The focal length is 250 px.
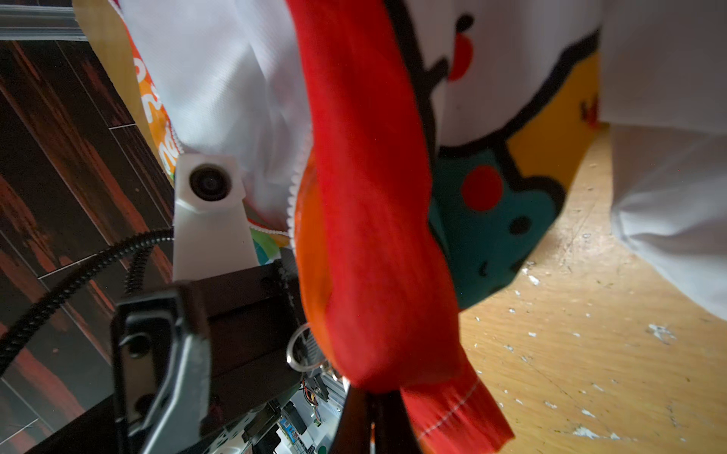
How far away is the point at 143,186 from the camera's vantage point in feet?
2.042

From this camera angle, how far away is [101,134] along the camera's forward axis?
0.576 metres

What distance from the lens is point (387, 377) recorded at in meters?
0.071

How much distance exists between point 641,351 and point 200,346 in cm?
17.8

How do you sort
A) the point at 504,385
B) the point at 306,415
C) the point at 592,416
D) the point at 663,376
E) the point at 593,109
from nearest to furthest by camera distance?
the point at 593,109 < the point at 663,376 < the point at 592,416 < the point at 504,385 < the point at 306,415

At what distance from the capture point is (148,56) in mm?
197

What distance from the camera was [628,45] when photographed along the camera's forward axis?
0.250 ft

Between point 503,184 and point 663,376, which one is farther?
point 663,376

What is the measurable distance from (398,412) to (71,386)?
83.1 centimetres

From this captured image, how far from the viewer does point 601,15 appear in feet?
0.251

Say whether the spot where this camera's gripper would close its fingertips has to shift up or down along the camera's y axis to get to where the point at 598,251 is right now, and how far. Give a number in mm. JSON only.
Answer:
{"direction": "up", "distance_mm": 40}

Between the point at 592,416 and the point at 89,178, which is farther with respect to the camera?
the point at 89,178

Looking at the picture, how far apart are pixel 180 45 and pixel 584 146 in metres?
0.260

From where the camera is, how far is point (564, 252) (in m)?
0.116

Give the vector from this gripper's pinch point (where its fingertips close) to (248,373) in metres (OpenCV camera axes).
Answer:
(-0.062, 0.022, 0.036)

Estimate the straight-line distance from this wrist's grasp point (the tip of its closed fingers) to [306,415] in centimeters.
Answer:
22.7

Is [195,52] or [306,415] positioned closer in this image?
[195,52]

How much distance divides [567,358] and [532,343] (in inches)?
0.65

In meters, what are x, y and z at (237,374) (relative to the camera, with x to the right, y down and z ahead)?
(-0.067, 0.071, 0.128)

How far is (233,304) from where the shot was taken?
5.46 inches

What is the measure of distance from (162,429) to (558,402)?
0.670ft

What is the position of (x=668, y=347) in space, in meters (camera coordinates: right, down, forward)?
(0.125, 0.049, 0.107)

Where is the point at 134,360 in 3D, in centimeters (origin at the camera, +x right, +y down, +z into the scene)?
(-10.0, 5.4, 10.8)

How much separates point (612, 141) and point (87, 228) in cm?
84.7

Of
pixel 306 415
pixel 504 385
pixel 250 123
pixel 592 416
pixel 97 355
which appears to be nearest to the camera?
pixel 592 416

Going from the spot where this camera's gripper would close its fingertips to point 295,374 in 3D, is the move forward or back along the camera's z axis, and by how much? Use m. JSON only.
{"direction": "forward", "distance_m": 0.046}

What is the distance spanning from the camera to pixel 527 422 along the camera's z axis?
0.598ft
